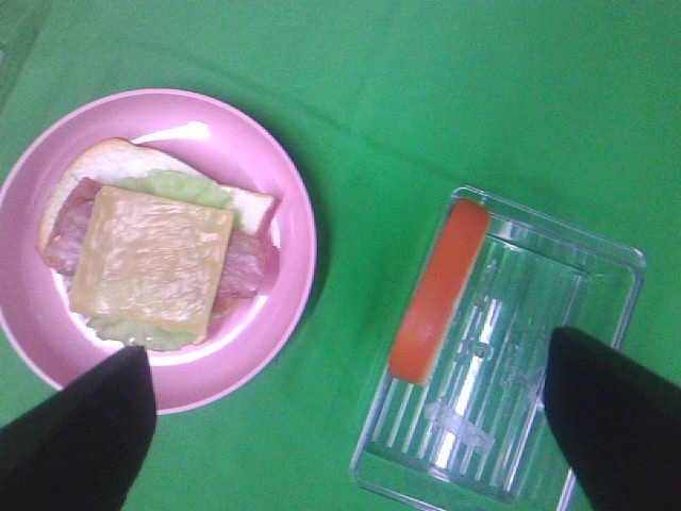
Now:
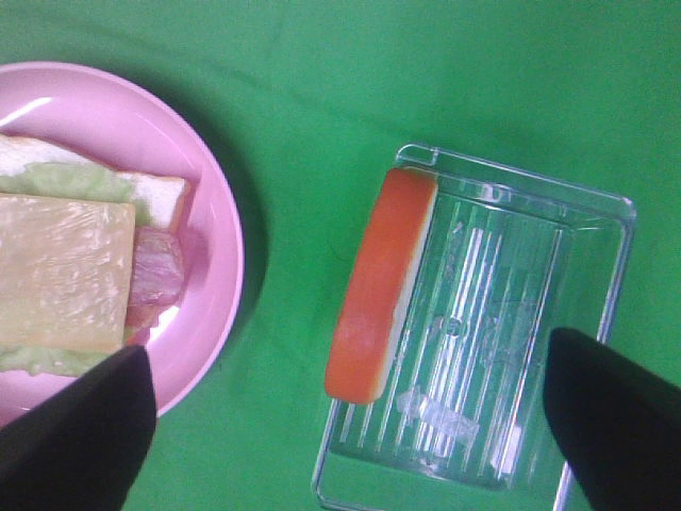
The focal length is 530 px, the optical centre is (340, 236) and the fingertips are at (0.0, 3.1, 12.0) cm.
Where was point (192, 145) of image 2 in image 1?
[283, 168]
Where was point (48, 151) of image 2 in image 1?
[167, 162]
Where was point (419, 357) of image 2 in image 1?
[449, 372]
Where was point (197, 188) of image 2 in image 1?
[278, 207]
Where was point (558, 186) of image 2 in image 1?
[582, 235]
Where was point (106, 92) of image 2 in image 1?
[221, 119]
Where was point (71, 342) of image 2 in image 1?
[164, 321]
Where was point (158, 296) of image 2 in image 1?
[240, 290]
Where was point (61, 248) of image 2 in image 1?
[168, 241]
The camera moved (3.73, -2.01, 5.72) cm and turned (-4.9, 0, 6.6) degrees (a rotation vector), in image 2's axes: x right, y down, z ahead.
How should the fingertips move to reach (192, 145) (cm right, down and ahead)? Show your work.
In image 1: (283, 168)
Lens distortion: small
With the camera's turn undone = (283, 168) rotated by (4.9, 0, -6.6) degrees = (272, 129)
Shift in x = 272 - 192 = 80 px
Pixels from centre = 272 - 340 = -68 px
Depth = (focal length * move right - pixels from centre * move ahead) / shift = (530 * 3.73 - (-68) * 5.72) / 80 = (1976.9 - (-388.96)) / 80 = 2365.86 / 80 = 29.6 cm
Right of the camera = (x - centre x) * depth / focal length = (192 - 340) * 29.6 / 530 = -8.3 cm
Down from the camera = (y - centre y) * depth / focal length = (145 - 236) * 29.6 / 530 = -5.1 cm
Offset = (right, down, depth) - fingertips = (-8.3, -5.1, 29.6) - (0.0, 3.1, 12.0) = (-8.3, -8.2, 17.6) cm
Between the fingers? no
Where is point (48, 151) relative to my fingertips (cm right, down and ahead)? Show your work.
In image 1: (167, 162)
Lens distortion: small
With the camera's turn undone = (167, 162) rotated by (4.9, 0, -6.6) degrees = (154, 136)
Shift in x = 154 - 48 = 106 px
Pixels from centre = 154 - 340 = -186 px
Depth = (focal length * move right - pixels from centre * move ahead) / shift = (530 * 3.73 - (-186) * 5.72) / 106 = (1976.9 - (-1063.92)) / 106 = 3040.82 / 106 = 28.7 cm
Right of the camera ~ -15.6 cm
Down from the camera ~ -4.5 cm
Offset = (right, down, depth) - fingertips = (-15.6, -4.5, 28.7) - (0.0, 3.1, 12.0) = (-15.6, -7.6, 16.7) cm
Between the fingers? no
